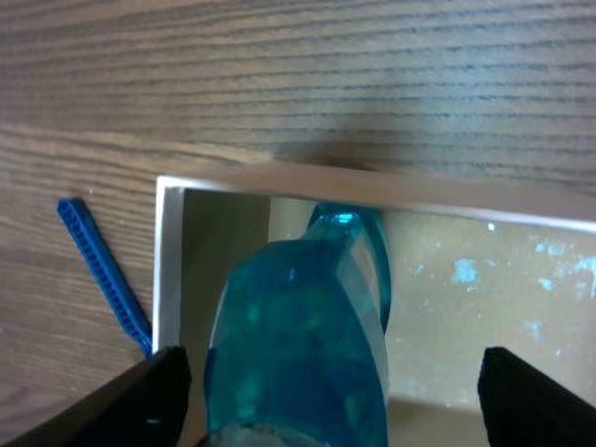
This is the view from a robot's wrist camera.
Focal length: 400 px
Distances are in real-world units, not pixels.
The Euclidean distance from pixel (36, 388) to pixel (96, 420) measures 250 mm.
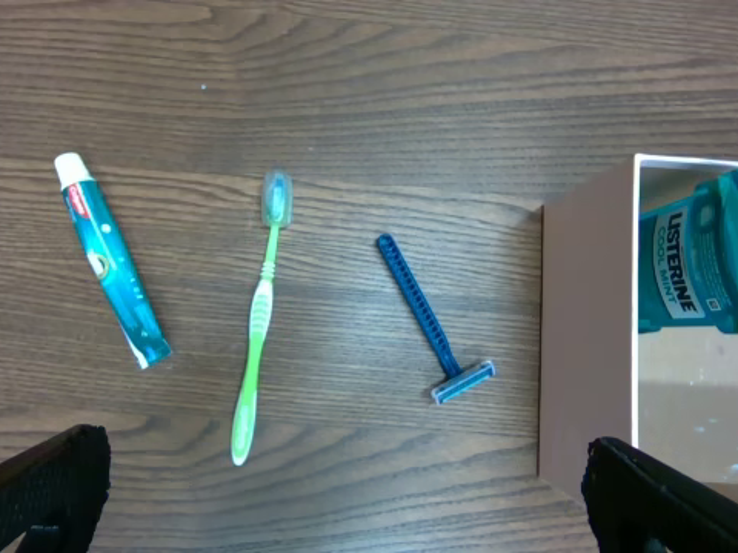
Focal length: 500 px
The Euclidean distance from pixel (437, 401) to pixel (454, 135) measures 182 mm.
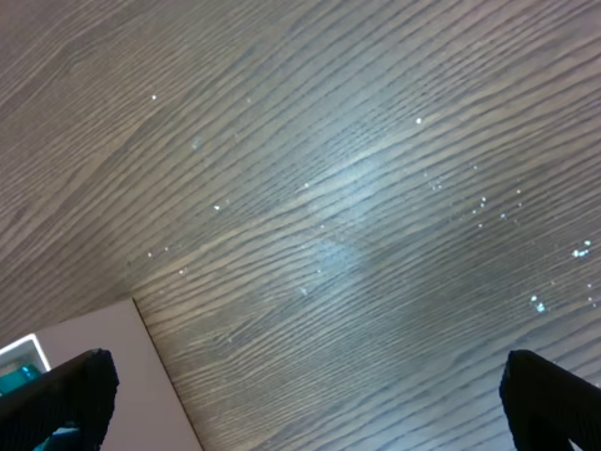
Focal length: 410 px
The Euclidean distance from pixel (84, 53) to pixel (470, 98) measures 329 mm.
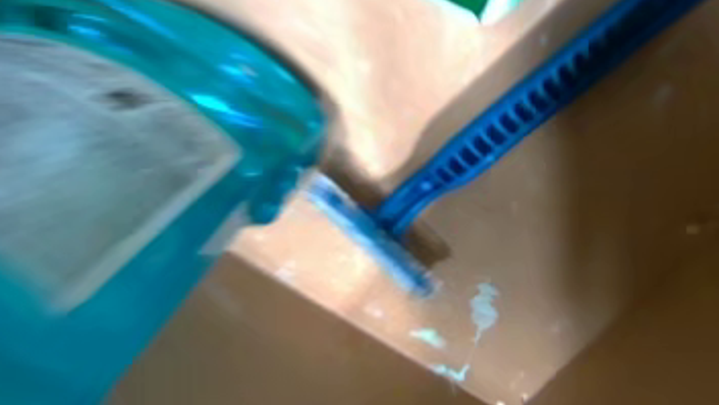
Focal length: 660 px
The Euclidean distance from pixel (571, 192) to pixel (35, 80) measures 119 mm.
